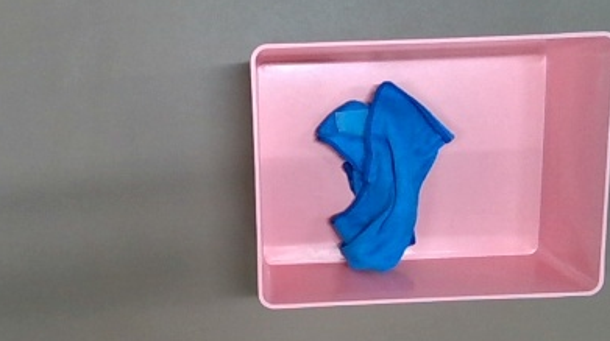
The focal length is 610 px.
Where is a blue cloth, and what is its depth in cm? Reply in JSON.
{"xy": [387, 140], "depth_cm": 59.7}
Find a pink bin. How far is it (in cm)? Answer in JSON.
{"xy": [512, 210], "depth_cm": 64.2}
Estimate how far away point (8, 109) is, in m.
0.629
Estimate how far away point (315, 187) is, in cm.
64.0
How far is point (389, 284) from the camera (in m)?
0.598
